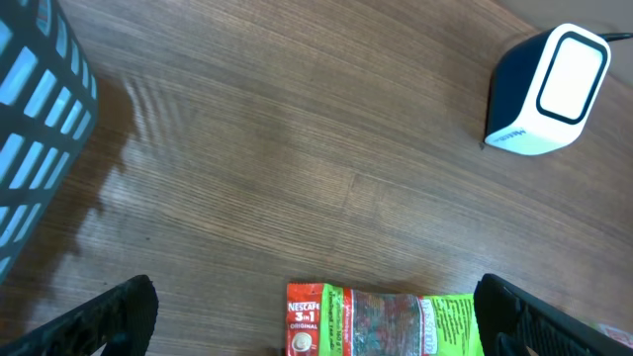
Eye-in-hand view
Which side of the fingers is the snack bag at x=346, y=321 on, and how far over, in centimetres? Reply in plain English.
The side-to-side move that centers the gripper on the snack bag at x=346, y=321 is 2.7 cm right.
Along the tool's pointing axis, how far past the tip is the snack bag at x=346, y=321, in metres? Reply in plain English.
The approach depth from the fingertips to the snack bag at x=346, y=321 is about 0.138 m.
